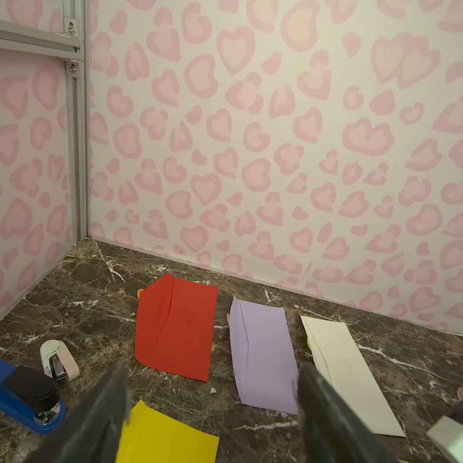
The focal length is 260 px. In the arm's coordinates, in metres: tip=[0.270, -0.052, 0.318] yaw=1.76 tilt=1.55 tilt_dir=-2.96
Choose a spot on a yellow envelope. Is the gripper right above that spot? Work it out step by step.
Yellow envelope: at (169, 437)
Spot straight below the gripper: below the picture
Error right in the picture ≈ 0.024 m
Error up in the picture ≈ 0.126 m
Picture right, in the arm's axes = (cos(yaw), sin(yaw)) = (cos(1.76), sin(1.76)) = (-0.188, 0.982)
Picture up, in the arm's axes = (-sin(yaw), cos(yaw)) = (-0.982, -0.188)
Move = error right * picture right + error up * picture up = 0.024 * (-0.188, 0.982) + 0.126 * (-0.982, -0.188) = (-0.128, 0.000) m
Goal = tip + move = (0.270, -0.052) + (-0.128, 0.000) = (0.142, -0.052) m
Distance to move = sqrt((-0.128)^2 + 0.000^2) = 0.128 m
Lined up (within 0.02 m)? 0.128 >= 0.02, so no
